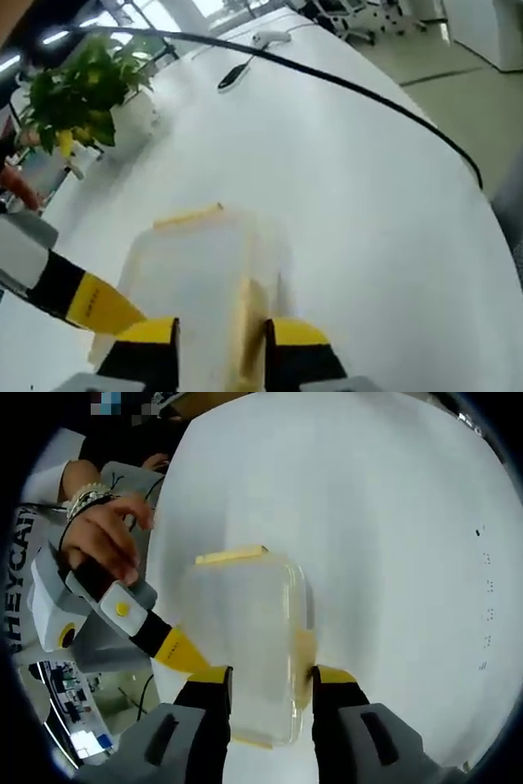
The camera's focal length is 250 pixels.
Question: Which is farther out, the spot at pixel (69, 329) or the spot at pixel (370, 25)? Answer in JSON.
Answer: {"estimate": "spot at pixel (370, 25)"}

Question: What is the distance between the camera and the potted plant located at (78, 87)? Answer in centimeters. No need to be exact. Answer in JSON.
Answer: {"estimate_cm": 38}

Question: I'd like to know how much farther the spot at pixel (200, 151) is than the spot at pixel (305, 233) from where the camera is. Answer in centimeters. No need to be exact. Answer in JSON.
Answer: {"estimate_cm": 18}

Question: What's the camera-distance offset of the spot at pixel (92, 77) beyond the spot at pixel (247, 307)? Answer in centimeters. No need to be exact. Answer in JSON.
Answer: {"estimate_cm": 27}

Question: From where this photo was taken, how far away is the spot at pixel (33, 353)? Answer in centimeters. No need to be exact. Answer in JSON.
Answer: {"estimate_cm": 24}

